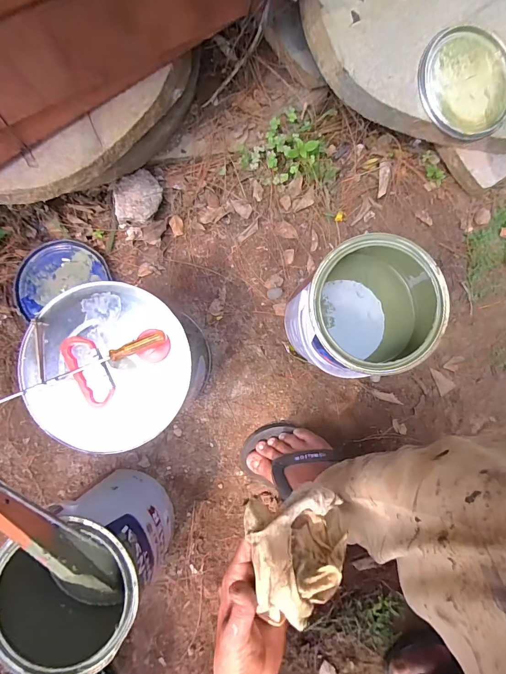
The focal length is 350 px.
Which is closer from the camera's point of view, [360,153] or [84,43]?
[84,43]

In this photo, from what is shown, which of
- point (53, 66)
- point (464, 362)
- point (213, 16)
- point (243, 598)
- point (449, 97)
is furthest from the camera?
point (464, 362)

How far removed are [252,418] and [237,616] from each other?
303 mm

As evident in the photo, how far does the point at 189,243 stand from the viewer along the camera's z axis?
1.953 feet

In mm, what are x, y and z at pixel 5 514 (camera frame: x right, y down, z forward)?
(-233, 167, 330)

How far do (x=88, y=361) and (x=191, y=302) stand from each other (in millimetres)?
234

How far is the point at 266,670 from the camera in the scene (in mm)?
340

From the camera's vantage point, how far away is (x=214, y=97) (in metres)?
0.582

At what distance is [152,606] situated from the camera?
0.571m

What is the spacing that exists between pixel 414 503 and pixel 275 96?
621mm

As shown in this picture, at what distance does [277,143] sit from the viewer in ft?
1.854

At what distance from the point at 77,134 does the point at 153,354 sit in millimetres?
305

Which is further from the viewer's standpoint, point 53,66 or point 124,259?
point 124,259

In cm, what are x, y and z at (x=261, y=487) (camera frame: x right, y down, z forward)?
(1.3, 24.9, 57.9)

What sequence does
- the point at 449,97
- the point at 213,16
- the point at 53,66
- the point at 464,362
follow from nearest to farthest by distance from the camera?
the point at 53,66 → the point at 213,16 → the point at 449,97 → the point at 464,362

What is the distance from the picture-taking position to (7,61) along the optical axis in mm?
363

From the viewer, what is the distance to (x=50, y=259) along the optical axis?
58.5cm

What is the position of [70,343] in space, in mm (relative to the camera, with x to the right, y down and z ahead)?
(-204, 7, 393)

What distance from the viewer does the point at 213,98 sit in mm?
581

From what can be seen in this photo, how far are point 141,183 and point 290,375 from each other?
15.57 inches

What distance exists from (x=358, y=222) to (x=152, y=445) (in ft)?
1.696

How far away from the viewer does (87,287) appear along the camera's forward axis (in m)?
0.394

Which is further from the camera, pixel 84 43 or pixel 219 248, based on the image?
pixel 219 248
